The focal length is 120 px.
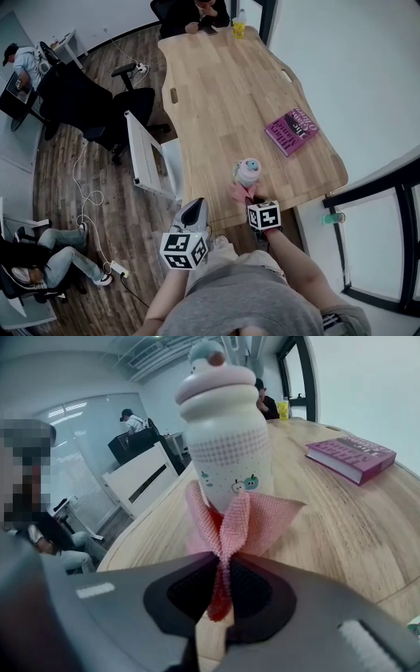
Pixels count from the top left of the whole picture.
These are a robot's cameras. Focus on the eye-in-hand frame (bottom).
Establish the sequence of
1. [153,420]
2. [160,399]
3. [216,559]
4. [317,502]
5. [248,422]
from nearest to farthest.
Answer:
[248,422] < [216,559] < [317,502] < [160,399] < [153,420]

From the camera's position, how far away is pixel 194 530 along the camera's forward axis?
0.189 m

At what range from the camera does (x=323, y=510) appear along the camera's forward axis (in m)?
0.127

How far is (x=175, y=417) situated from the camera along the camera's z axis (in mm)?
3003

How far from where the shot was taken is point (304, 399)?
2.798 ft

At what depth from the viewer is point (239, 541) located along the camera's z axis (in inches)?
3.93

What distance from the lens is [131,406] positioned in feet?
7.996

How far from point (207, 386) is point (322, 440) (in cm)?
48.1

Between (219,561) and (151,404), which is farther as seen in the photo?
(151,404)

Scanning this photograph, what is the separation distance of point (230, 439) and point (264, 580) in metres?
0.096

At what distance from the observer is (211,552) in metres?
0.101

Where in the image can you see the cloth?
[243, 518]

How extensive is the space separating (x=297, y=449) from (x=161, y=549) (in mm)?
418

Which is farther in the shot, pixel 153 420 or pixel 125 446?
pixel 153 420

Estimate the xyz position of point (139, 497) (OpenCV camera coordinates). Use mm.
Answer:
(-262, -18, 421)

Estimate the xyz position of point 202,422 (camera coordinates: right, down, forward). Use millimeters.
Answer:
(-7, -60, 78)

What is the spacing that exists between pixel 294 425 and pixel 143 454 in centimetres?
82.4

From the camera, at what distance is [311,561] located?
0.315 ft
